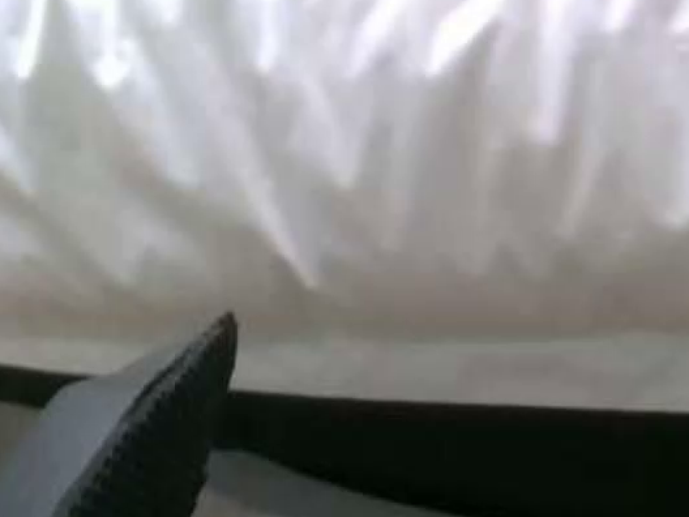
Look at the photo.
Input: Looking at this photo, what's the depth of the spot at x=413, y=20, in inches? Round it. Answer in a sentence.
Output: The spot at x=413, y=20 appears at a camera distance of 13 inches.
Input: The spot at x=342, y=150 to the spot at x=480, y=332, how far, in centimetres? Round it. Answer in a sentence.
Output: The vector from the spot at x=342, y=150 to the spot at x=480, y=332 has a length of 10 centimetres.
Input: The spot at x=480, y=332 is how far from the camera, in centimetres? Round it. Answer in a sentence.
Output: The depth of the spot at x=480, y=332 is 33 centimetres.
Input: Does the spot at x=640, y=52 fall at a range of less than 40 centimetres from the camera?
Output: Yes.
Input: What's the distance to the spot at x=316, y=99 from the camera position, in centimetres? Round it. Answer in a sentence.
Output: In this image, the depth of the spot at x=316, y=99 is roughly 36 centimetres.
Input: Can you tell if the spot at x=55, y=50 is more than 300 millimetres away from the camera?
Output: Yes.
